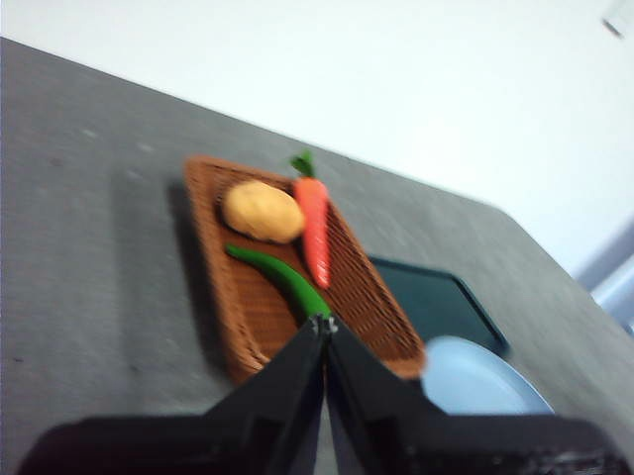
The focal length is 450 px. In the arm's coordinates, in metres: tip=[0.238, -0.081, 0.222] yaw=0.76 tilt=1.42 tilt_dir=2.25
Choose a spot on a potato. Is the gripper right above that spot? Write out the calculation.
Potato: at (264, 211)
Where the gripper would land: below the picture
Offset right in the picture ~ 0.002 m
Offset up in the picture ~ 0.326 m
Picture right, in the arm's axes = (cos(yaw), sin(yaw)) = (cos(0.76), sin(0.76)) = (0.725, 0.689)
Picture up, in the arm's axes = (-sin(yaw), cos(yaw)) = (-0.689, 0.725)
Move = offset right * picture right + offset up * picture up = 0.002 * (0.725, 0.689) + 0.326 * (-0.689, 0.725) = (-0.223, 0.238) m
Goal = tip + move = (0.238, -0.081) + (-0.223, 0.238) = (0.015, 0.157) m
Distance to move = sqrt((-0.223)**2 + 0.238**2) = 0.326 m
Lined up (within 0.02 m)? 0.326 >= 0.02, so no
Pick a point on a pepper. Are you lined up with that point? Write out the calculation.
Pepper: at (282, 280)
Where the gripper would land: below the picture
Offset right in the picture ~ 0.044 m
Offset up in the picture ~ 0.266 m
Picture right, in the arm's axes = (cos(yaw), sin(yaw)) = (cos(0.76), sin(0.76)) = (0.725, 0.689)
Picture up, in the arm's axes = (-sin(yaw), cos(yaw)) = (-0.689, 0.725)
Move = offset right * picture right + offset up * picture up = 0.044 * (0.725, 0.689) + 0.266 * (-0.689, 0.725) = (-0.151, 0.223) m
Goal = tip + move = (0.238, -0.081) + (-0.151, 0.223) = (0.087, 0.142) m
Distance to move = sqrt((-0.151)**2 + 0.223**2) = 0.269 m
Lined up (within 0.02 m)? 0.269 >= 0.02, so no
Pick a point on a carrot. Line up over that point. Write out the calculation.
Carrot: at (314, 227)
Where the gripper would land: below the picture
Offset right in the picture ~ 0.065 m
Offset up in the picture ~ 0.351 m
Picture right, in the arm's axes = (cos(yaw), sin(yaw)) = (cos(0.76), sin(0.76)) = (0.725, 0.689)
Picture up, in the arm's axes = (-sin(yaw), cos(yaw)) = (-0.689, 0.725)
Move = offset right * picture right + offset up * picture up = 0.065 * (0.725, 0.689) + 0.351 * (-0.689, 0.725) = (-0.195, 0.299) m
Goal = tip + move = (0.238, -0.081) + (-0.195, 0.299) = (0.043, 0.218) m
Distance to move = sqrt((-0.195)**2 + 0.299**2) = 0.357 m
Lined up already (within 0.02 m)? 0.357 >= 0.02, so no
